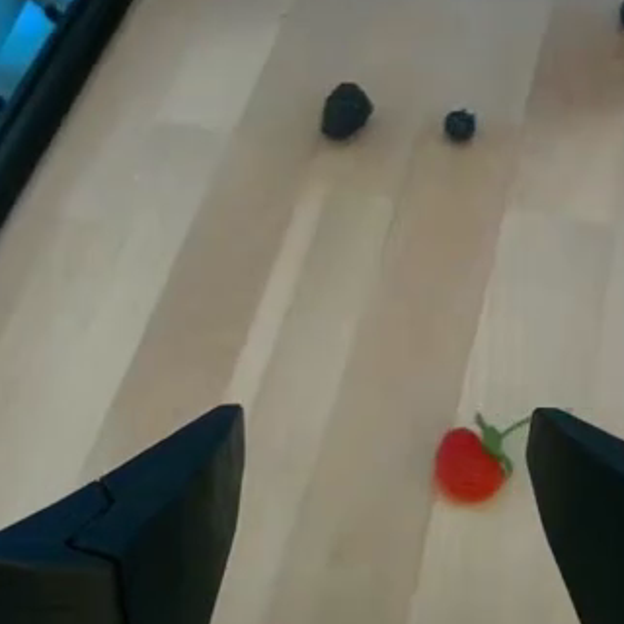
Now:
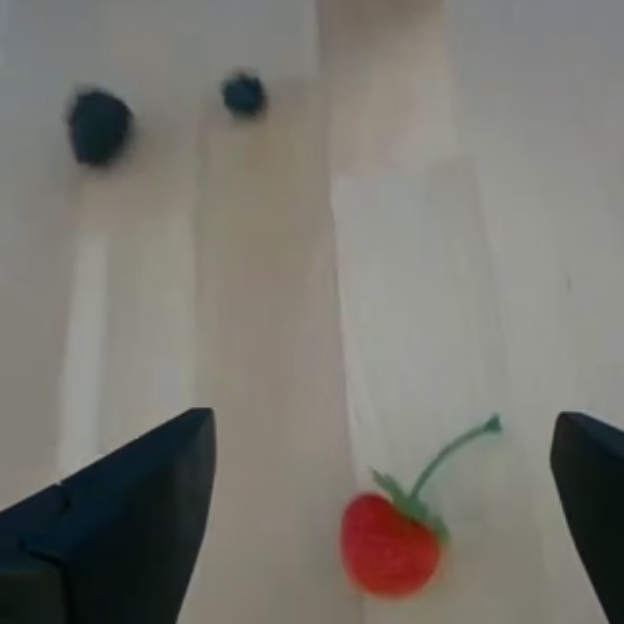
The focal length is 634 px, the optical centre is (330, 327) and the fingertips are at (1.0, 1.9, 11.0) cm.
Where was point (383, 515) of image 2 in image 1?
[471, 447]
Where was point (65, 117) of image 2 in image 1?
[325, 95]
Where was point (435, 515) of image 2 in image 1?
[508, 457]
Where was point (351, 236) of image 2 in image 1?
[509, 253]
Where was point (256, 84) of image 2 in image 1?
[471, 119]
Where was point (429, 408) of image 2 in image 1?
[528, 386]
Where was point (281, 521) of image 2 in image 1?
[394, 430]
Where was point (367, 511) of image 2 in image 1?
[461, 441]
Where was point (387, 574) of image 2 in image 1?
[460, 487]
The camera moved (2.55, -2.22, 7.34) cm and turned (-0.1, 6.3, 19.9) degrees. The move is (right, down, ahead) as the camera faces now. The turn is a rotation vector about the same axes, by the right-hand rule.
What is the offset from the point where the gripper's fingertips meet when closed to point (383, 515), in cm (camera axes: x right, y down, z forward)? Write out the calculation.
Match in image 1: (471, 447)
Lens distortion: small
Without the rotation = (471, 447) rotated by (0.1, -6.3, -19.9) degrees = (432, 401)
Parallax in y = 401 − 515 = -114 px
Pixels from centre = 401 − 327 = 74 px
Depth = (focal length × move down − pixels from centre × move ahead) / parallax = (634 × (-2.22) − 74 × 7.34) / (-114) = (-1407.48 − 543.16) / (-114) = -1950.64 / (-114) = 17.1 cm
Right of the camera = (x − centre x) × depth / focal length = (383 − 330) × 17.1 / 634 = 1.4 cm
Down from the camera = (y − centre y) × depth / focal length = (515 − 327) × 17.1 / 634 = 5.1 cm
Offset = (right, down, depth) − fingertips = (1.4, 5.1, 17.1) − (1.0, 1.9, 11.0) = (0.4, 3.2, 6.1) cm
If I closed now, would that point be between the fingertips? no
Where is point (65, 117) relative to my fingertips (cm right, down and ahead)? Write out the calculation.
Match in image 1: (325, 95)
Lens distortion: small
Without the rotation = (325, 95) rotated by (0.1, -6.3, -19.9) degrees = (176, 118)
Parallax in x = 176 − 65 = 111 px
Pixels from centre = 176 − 330 = -154 px
Depth = (focal length × move right − pixels from centre × move ahead) / parallax = (634 × 2.55 − (-154) × 7.34) / 111 = (1616.7 − (-1130.36)) / 111 = 2747.06 / 111 = 24.7 cm
Right of the camera ≈ -10.5 cm
Down from the camera ≈ -8.3 cm
Offset = (right, down, depth) − fingertips = (-10.5, -8.3, 24.7) − (1.0, 1.9, 11.0) = (-11.5, -10.2, 13.7) cm
If I closed now, would that point be between the fingertips? no
